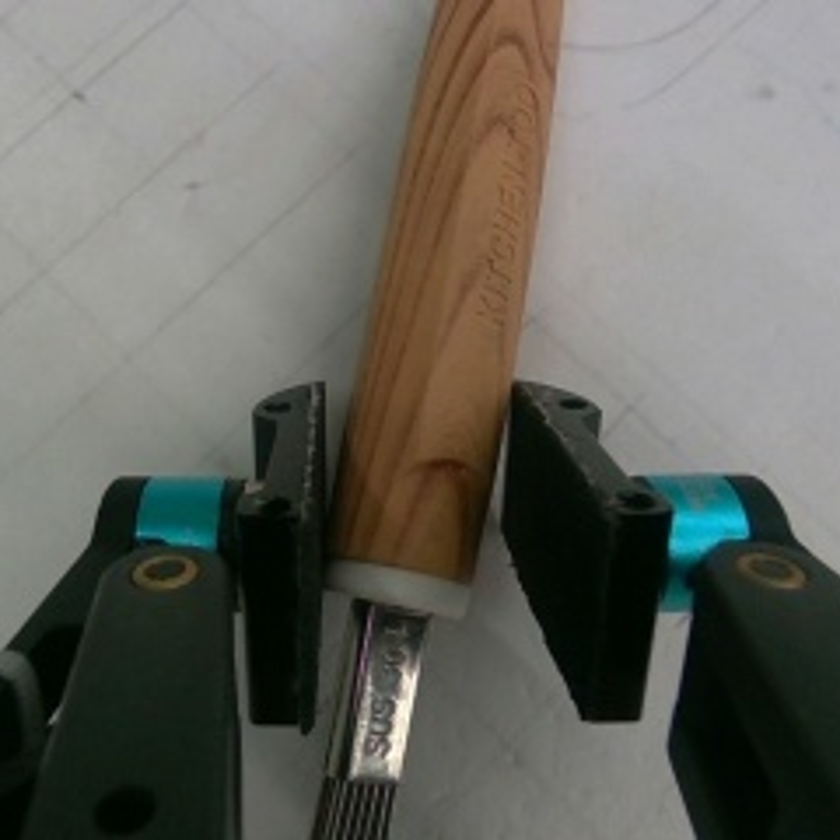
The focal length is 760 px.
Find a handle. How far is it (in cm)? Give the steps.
Location: (435, 376)
Opposite edges: (378, 284), (519, 311)
Apparent size = √((519 − 378)² + (311 − 284)²) = 144 px
Physical size ≈ 1.7 cm
Depth = focal length × physical size ÷ apparent size = 760 × 1.7 ÷ 144 = 9.0 cm
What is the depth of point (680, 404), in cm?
11.1
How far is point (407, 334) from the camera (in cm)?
8.8
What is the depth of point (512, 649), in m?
0.10
